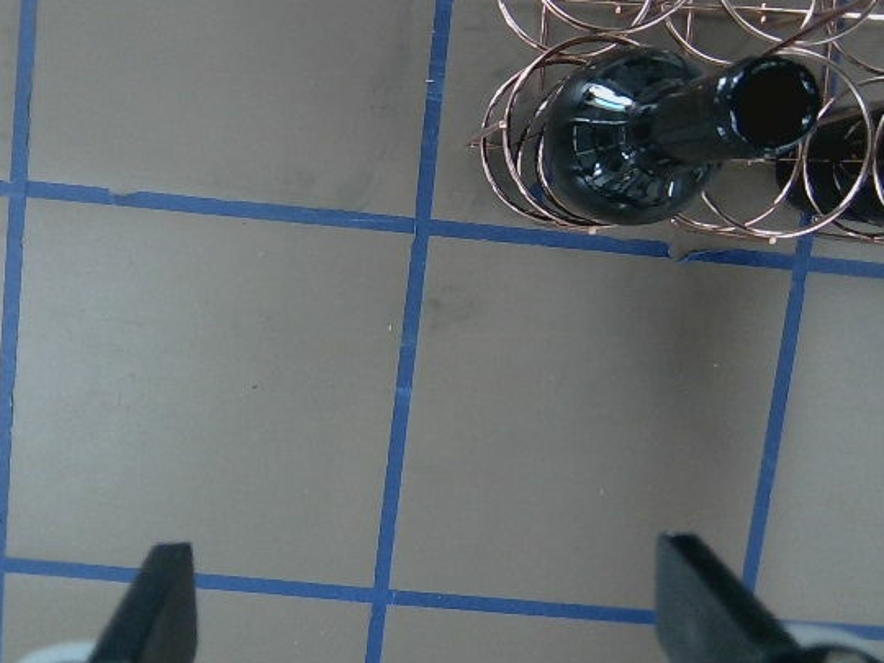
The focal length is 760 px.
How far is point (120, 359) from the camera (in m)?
0.467
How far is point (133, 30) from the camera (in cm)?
44.6
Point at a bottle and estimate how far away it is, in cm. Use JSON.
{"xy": [642, 128], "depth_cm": 27.2}
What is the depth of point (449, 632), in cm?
49.1
